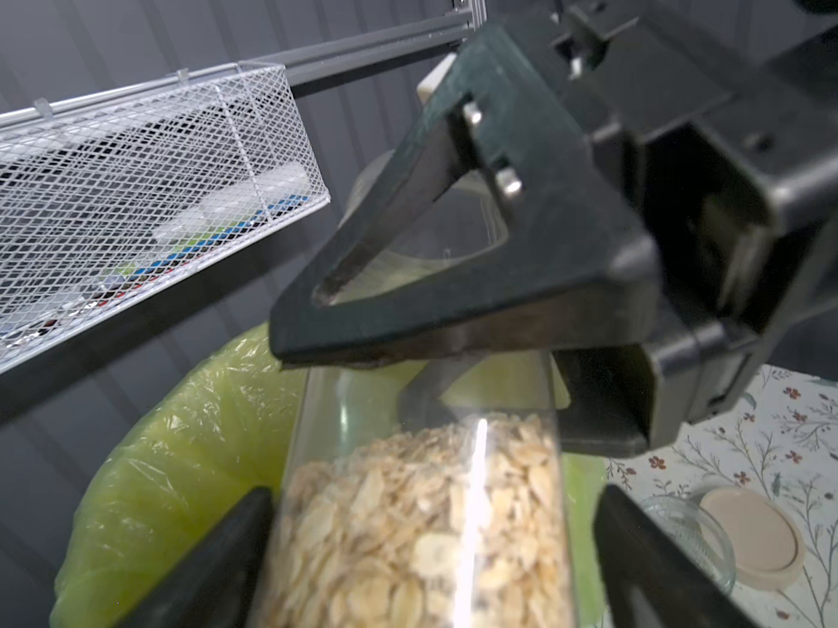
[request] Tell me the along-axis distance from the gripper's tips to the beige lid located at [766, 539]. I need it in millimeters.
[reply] 166 millimeters
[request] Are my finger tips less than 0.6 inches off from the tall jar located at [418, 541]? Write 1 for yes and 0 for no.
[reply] 0
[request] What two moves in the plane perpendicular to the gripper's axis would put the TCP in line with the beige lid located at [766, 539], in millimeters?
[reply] 307 millimeters to the right, 279 millimeters down
